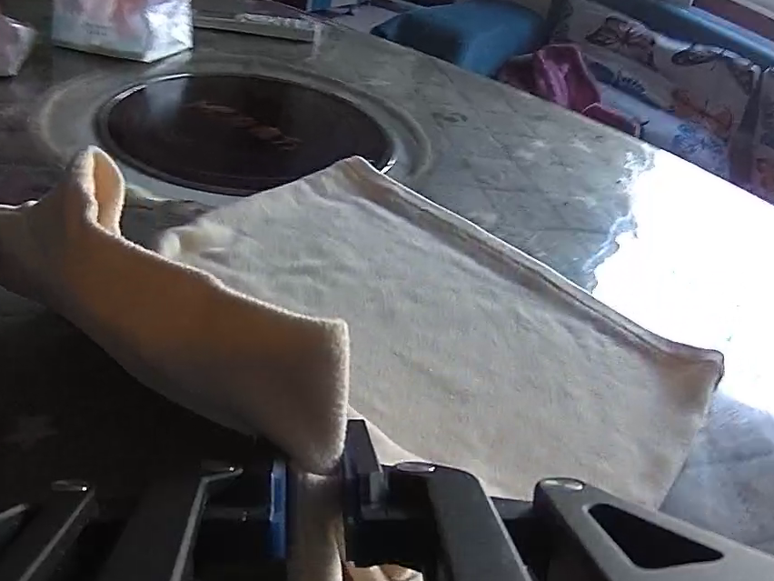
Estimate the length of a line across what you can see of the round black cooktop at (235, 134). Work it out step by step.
Actual size ≈ 23.9 cm
Edge pixels: (100, 134), (389, 134)
Apparent size = 389 − 100 = 289 px
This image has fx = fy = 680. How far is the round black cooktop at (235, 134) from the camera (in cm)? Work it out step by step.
Distance from the camera = focal length × actual size ÷ apparent size = 680 × 23.9 ÷ 289 = 56.2 cm
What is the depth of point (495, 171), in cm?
53.7
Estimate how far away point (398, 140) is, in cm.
56.3
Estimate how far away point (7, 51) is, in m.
0.550
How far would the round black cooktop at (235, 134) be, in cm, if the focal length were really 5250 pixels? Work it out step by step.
Distance from the camera = focal length × actual size ÷ apparent size = 5250 × 23.9 ÷ 289 = 434.2 cm
